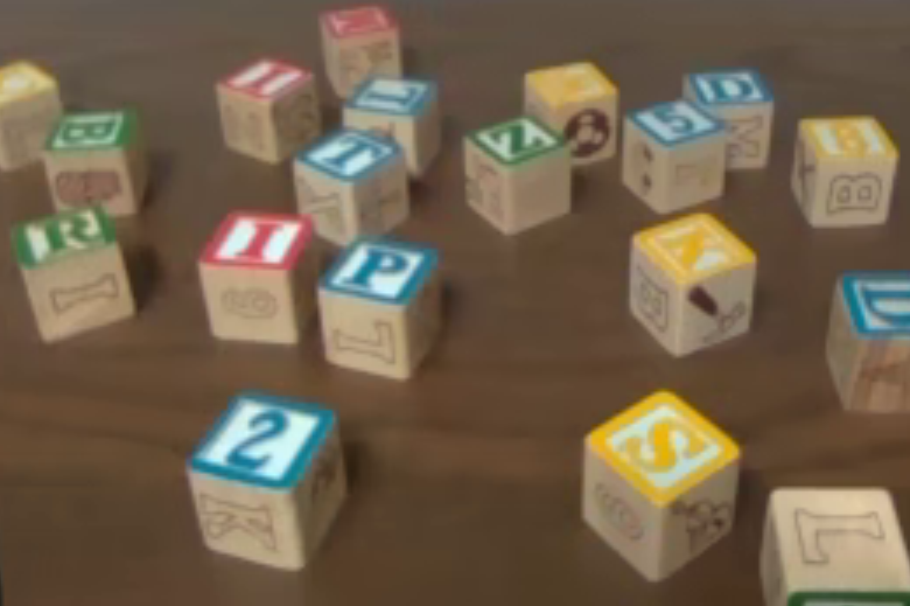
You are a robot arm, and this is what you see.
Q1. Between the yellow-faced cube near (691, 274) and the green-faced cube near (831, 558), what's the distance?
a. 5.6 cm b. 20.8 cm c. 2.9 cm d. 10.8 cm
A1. d

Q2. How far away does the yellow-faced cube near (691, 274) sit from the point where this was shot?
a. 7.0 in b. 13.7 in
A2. b

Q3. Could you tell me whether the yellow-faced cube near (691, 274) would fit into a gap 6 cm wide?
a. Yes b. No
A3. a

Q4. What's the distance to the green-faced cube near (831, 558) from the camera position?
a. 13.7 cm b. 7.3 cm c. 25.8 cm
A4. c

